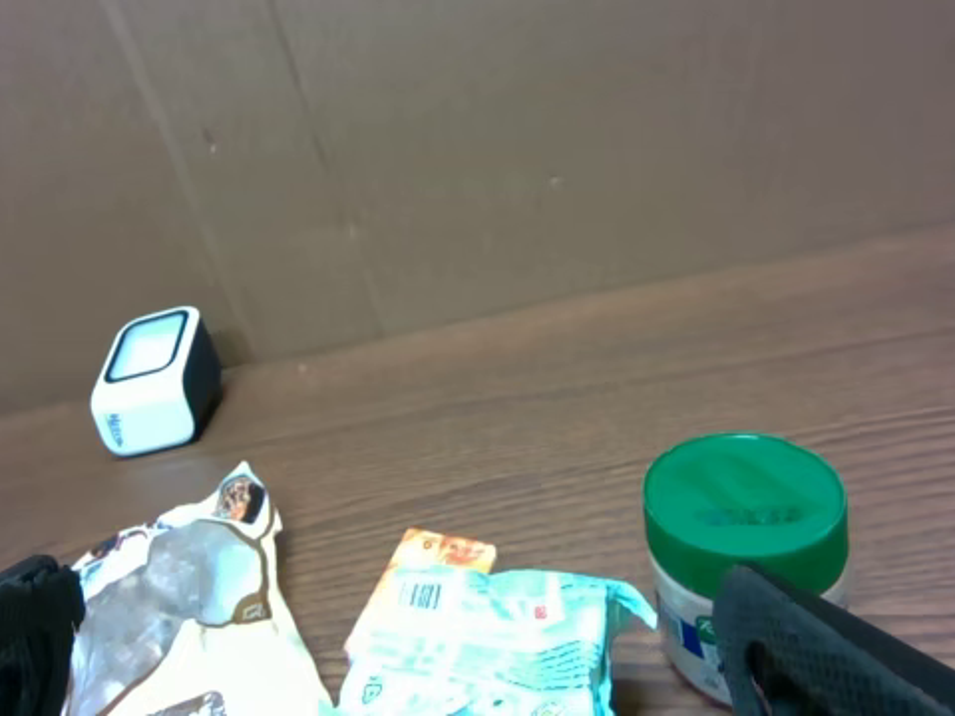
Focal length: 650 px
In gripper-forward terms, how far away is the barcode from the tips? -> 140 millimetres.
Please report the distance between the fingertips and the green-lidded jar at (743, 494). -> 180 millimetres.
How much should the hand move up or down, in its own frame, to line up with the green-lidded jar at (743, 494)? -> Down: 69 millimetres.
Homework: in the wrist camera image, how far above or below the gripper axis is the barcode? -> Down: 141 millimetres.
